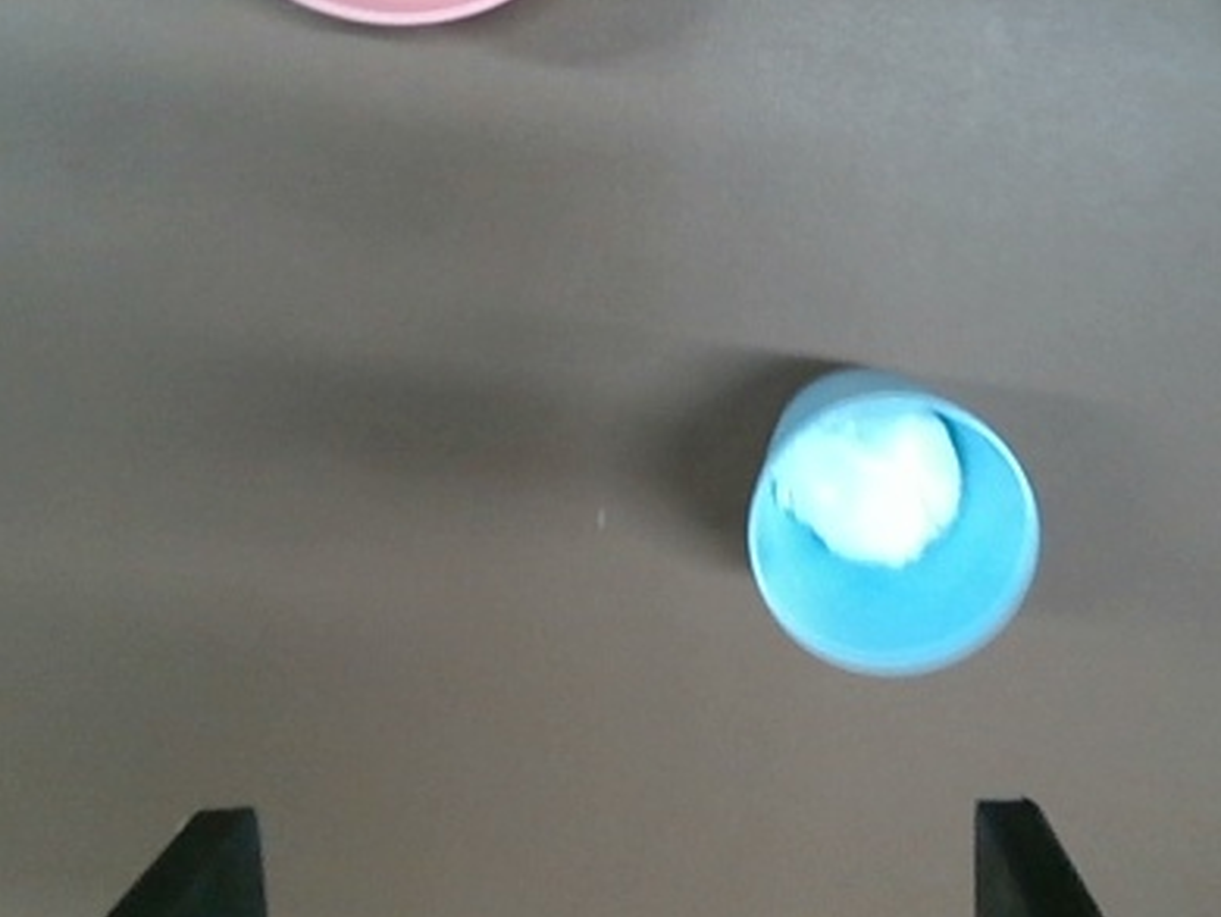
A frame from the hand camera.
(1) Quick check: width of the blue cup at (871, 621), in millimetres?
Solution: 84 mm
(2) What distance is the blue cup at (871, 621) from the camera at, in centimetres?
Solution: 35.6 cm
